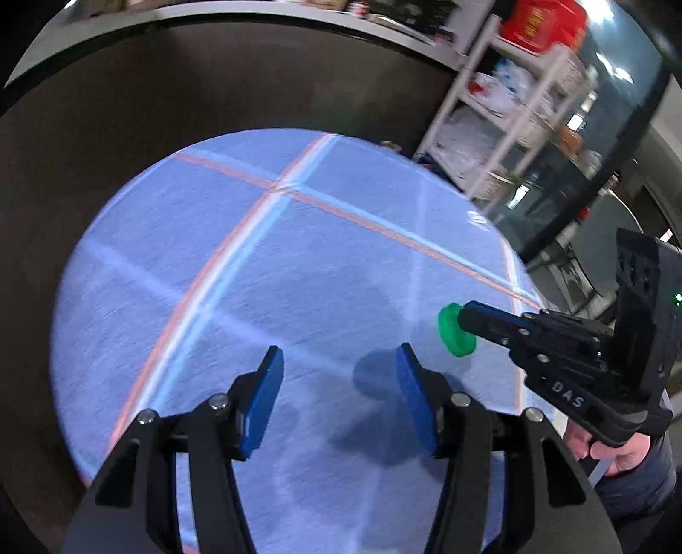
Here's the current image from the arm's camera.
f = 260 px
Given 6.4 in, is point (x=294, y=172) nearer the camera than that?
no
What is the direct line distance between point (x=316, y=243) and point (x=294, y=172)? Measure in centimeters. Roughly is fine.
11 cm
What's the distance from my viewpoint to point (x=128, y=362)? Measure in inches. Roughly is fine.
5 in
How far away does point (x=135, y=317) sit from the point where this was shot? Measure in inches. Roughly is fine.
6 in
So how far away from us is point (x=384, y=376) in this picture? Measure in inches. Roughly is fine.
7 in
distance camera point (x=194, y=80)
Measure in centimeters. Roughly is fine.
60 cm
